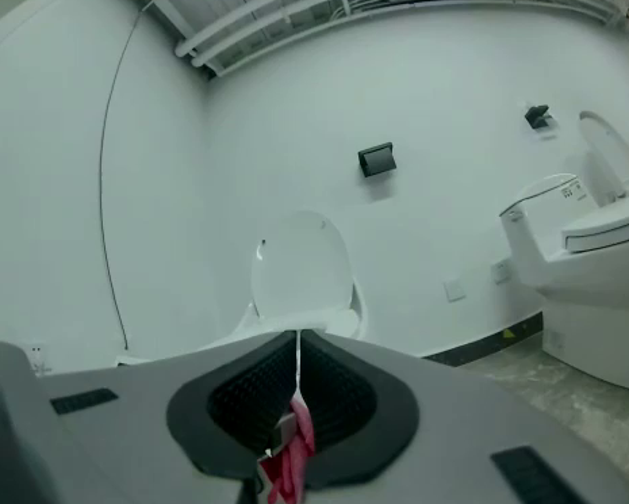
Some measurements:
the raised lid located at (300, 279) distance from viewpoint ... 70 cm.
